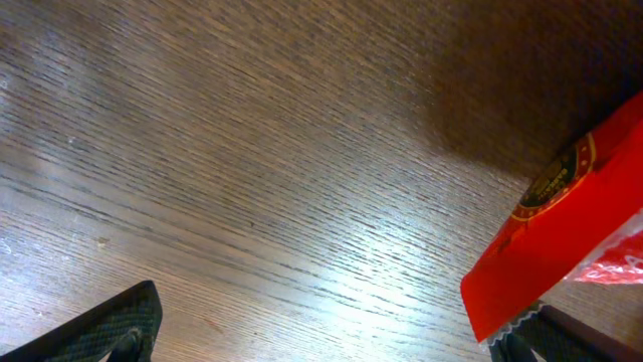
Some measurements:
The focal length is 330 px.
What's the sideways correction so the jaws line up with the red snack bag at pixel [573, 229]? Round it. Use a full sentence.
The off-center distance of the red snack bag at pixel [573, 229] from the gripper centerline is 6 cm right.
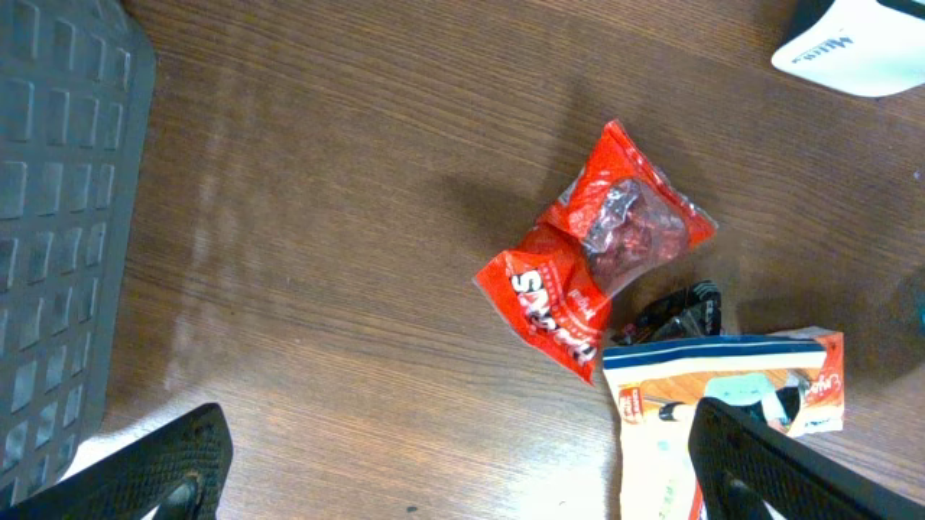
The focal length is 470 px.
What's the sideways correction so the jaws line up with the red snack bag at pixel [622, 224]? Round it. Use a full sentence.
The off-center distance of the red snack bag at pixel [622, 224] from the gripper centerline is 10 cm right.
